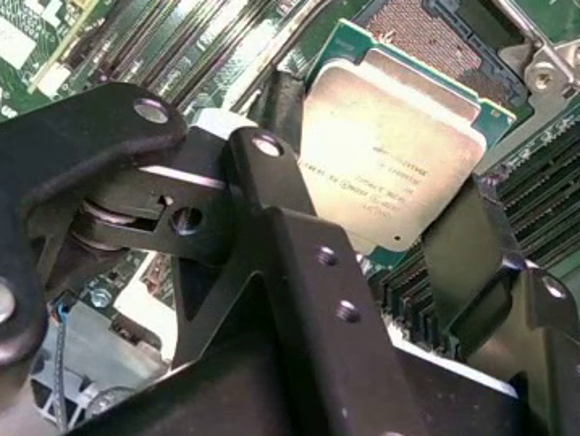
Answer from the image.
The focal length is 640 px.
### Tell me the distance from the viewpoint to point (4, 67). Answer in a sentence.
From the lens, point (4, 67) is about 19.7 cm away.

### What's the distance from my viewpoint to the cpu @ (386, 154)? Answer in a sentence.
The estimated depth of the cpu @ (386, 154) from the camera is 14.3 cm.

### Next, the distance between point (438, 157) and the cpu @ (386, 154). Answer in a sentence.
The estimated distance from the cpu @ (386, 154) to point (438, 157) is 1.2 cm.

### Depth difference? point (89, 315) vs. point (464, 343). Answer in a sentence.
Subtracting the depth of point (464, 343) from that of point (89, 315) gives 14.9 cm.

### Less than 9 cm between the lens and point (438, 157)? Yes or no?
No

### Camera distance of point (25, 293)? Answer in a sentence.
From the viewpoint of this photo, point (25, 293) is 6.6 cm away.

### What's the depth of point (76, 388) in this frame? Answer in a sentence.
The range from the camera to point (76, 388) is 29.9 cm.

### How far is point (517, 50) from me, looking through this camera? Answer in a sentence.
The depth of point (517, 50) is 17.4 cm.

